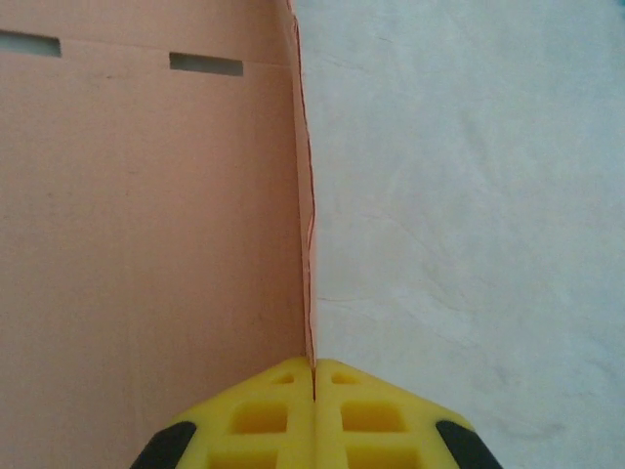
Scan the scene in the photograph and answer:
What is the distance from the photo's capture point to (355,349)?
0.484ft

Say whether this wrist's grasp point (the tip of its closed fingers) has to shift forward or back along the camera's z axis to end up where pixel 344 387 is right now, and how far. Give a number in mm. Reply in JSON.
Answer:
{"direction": "back", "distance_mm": 18}

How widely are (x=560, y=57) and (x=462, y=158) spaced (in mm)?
109

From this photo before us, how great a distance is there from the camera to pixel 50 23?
96mm

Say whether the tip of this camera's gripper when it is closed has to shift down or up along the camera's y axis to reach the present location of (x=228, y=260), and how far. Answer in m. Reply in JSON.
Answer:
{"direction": "up", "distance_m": 0.028}

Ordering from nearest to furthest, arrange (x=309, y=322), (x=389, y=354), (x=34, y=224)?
(x=34, y=224) < (x=309, y=322) < (x=389, y=354)

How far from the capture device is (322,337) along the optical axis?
140 millimetres

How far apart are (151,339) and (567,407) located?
249 mm

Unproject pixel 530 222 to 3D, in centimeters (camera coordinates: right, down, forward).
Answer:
(12.1, -0.7, 20.7)

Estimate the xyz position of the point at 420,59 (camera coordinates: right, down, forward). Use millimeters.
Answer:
(48, -75, 162)

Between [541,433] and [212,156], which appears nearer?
[212,156]

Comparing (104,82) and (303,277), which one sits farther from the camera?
(303,277)

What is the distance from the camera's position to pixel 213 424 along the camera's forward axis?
6.4cm

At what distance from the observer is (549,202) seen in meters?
0.217

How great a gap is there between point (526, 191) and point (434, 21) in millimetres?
101

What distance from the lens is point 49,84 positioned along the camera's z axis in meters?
0.095

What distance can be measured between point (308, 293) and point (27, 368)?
7.9 cm

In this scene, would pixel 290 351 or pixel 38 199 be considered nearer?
pixel 38 199

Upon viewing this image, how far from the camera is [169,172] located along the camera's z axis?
4.28 inches

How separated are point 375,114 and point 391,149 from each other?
0.049 ft

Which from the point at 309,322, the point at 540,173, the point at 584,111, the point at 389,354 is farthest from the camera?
the point at 584,111

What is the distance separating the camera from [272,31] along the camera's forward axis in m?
0.124

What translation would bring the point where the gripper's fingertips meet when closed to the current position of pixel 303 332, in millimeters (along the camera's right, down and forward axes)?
(-3, -2, 37)

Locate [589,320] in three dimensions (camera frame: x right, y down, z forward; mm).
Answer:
(180, 54, 243)

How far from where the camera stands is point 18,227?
93 millimetres

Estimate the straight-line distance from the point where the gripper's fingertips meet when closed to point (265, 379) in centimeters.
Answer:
1.8

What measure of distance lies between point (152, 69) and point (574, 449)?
0.305 meters
